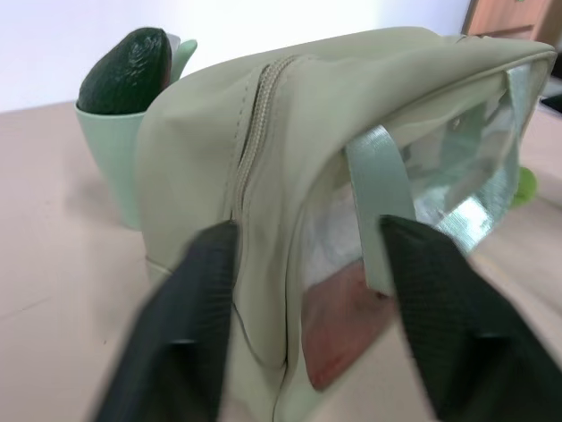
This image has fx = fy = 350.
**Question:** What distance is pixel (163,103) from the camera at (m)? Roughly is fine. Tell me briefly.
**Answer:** The z-distance from the camera to pixel (163,103) is 0.15 m.

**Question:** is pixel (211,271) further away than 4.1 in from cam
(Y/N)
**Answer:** N

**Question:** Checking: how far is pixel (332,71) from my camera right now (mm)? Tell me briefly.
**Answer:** The camera sees pixel (332,71) at a depth of 122 mm.

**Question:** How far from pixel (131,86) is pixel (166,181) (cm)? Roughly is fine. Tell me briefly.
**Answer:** The distance from pixel (166,181) to pixel (131,86) is 13 cm.

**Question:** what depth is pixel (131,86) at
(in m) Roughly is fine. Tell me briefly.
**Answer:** The depth of pixel (131,86) is 0.23 m.

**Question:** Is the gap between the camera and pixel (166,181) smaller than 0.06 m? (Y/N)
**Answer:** N

